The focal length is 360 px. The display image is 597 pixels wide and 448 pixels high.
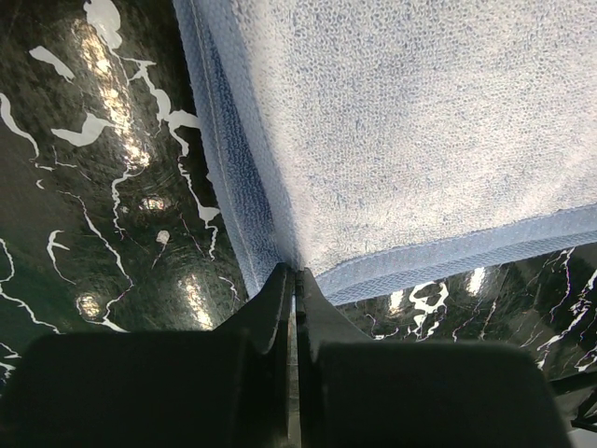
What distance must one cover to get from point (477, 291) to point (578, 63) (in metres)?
0.132

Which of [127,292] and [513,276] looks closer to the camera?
[127,292]

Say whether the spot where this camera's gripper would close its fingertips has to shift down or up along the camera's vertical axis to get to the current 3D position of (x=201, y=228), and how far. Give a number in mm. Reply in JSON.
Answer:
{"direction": "up", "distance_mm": 19}

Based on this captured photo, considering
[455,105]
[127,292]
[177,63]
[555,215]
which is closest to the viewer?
[177,63]

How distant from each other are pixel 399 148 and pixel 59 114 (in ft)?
0.386

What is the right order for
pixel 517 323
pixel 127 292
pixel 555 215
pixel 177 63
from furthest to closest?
pixel 517 323
pixel 555 215
pixel 127 292
pixel 177 63

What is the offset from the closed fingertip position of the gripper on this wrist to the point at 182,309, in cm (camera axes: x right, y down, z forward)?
(-5.4, 2.0, 2.3)

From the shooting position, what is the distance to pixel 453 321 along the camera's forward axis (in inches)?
9.34

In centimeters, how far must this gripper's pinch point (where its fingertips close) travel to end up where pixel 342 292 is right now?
3.7

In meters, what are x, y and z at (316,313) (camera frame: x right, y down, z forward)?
(0.004, 0.022, 0.092)

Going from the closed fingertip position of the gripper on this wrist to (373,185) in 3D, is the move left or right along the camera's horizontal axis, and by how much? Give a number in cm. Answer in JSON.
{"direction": "right", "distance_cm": 3.2}

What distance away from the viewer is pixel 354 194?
148mm

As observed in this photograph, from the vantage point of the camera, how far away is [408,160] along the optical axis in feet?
0.479

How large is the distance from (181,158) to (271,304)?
0.211 feet

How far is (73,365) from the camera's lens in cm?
3.2

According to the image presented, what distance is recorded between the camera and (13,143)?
11.2 centimetres

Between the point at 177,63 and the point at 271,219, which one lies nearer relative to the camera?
the point at 177,63

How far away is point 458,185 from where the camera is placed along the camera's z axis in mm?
160

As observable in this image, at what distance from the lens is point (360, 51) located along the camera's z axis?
0.387 feet

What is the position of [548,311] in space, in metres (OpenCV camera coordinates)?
(0.179, 0.061, 0.260)

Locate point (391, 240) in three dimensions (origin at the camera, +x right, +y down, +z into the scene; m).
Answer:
(0.042, 0.006, 0.168)

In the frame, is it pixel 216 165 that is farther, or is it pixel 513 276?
pixel 513 276

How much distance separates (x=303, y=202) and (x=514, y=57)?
0.311ft

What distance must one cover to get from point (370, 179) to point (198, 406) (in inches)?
4.99

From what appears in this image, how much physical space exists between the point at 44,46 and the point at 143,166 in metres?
0.043

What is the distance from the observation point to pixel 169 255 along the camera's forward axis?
0.498ft

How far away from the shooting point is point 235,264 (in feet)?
0.536
